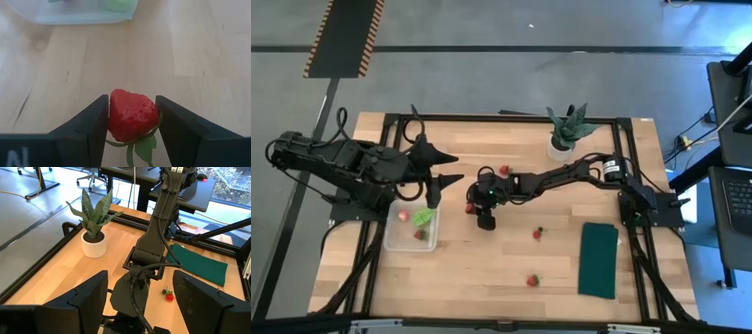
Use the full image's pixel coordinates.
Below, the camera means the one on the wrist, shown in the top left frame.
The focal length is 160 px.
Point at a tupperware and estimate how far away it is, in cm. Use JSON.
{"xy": [34, 12], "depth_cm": 18.8}
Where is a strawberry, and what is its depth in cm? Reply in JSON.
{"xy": [131, 115], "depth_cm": 9.3}
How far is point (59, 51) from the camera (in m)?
0.190
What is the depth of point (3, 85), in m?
0.174
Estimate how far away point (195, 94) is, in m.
0.146
